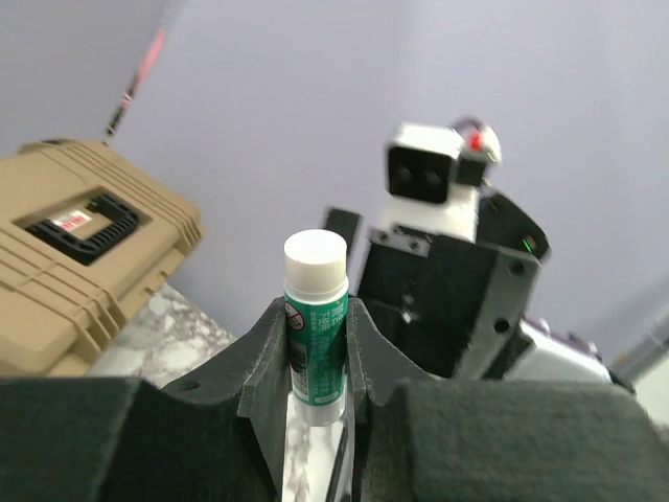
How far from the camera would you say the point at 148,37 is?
0.746 m

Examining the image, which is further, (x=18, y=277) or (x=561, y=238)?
(x=561, y=238)

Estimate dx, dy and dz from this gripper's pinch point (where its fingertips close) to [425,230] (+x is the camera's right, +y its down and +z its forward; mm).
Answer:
(63, -35, 115)

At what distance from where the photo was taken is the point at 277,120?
2.470 ft

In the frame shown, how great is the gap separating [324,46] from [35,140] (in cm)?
51.7

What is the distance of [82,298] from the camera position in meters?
0.370

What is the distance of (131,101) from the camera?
0.800m

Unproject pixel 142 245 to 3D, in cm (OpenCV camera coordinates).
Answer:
(-23.8, -1.3, 49.6)

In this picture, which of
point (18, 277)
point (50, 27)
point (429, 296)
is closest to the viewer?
point (429, 296)

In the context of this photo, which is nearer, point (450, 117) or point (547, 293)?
point (450, 117)

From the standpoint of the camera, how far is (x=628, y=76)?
2.066 feet

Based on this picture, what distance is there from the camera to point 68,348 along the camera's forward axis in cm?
33.8

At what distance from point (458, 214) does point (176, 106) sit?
2.301 feet

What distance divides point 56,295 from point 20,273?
0.034 metres

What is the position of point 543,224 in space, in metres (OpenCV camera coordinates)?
(0.359, -0.055, 0.714)

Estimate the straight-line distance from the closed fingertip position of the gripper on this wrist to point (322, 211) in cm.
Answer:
64.2

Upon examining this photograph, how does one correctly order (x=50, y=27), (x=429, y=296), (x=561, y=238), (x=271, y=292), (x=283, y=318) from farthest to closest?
(x=271, y=292), (x=561, y=238), (x=50, y=27), (x=429, y=296), (x=283, y=318)

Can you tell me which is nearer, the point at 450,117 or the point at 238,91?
the point at 450,117

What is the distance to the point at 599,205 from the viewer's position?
690 millimetres

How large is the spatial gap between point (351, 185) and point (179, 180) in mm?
351

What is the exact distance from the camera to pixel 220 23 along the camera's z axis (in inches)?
28.64

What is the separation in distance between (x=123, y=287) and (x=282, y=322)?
14.91 inches

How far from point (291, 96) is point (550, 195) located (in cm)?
48.6

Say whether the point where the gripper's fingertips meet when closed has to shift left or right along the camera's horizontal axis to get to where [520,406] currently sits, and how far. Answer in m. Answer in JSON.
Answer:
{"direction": "right", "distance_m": 0.021}

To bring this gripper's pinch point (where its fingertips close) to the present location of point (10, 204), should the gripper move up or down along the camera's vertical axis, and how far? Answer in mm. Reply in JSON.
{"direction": "up", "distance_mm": 70}

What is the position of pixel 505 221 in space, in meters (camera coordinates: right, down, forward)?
(0.120, -0.025, 0.294)

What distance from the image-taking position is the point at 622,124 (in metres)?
0.650
